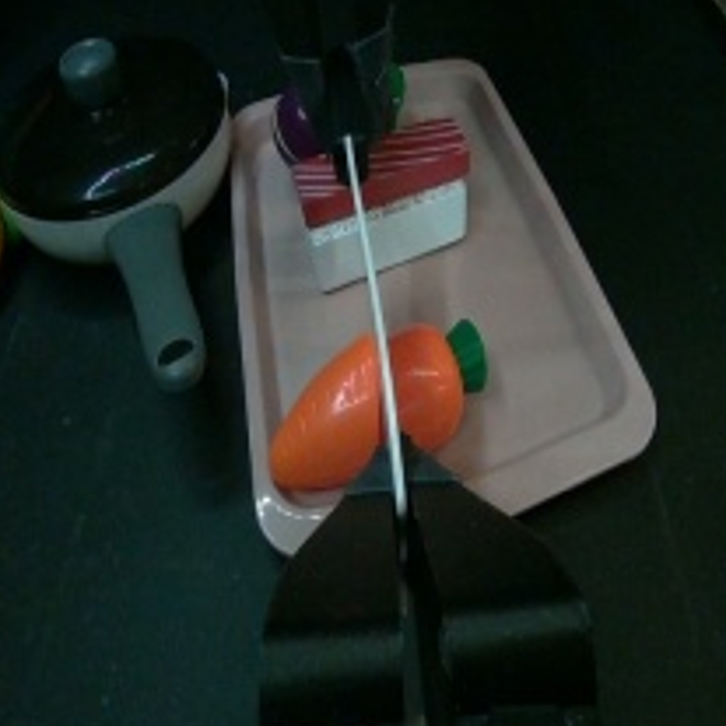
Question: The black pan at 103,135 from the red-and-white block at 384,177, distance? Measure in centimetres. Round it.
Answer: 13 centimetres

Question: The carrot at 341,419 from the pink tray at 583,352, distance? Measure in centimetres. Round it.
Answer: 11 centimetres

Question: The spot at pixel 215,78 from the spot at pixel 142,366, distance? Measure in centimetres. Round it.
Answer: 12 centimetres

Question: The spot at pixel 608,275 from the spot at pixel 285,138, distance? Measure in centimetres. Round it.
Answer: 16 centimetres

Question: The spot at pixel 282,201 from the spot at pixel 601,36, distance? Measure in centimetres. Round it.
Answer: 23 centimetres

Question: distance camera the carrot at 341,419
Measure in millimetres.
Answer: 182 millimetres

